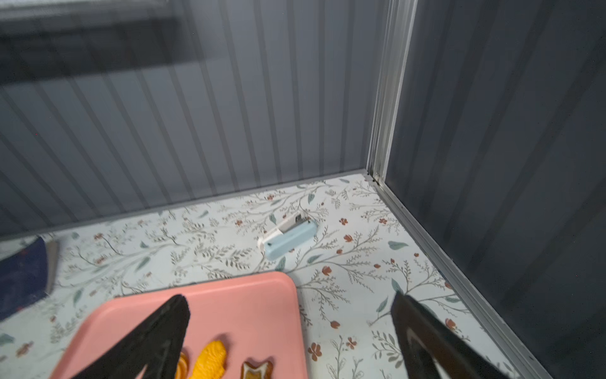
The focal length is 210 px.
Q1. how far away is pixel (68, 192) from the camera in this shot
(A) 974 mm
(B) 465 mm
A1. (B)

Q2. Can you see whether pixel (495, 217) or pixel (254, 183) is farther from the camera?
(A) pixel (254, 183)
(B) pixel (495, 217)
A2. (A)

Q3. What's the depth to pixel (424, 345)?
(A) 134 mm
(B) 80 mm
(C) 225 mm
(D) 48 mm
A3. (B)

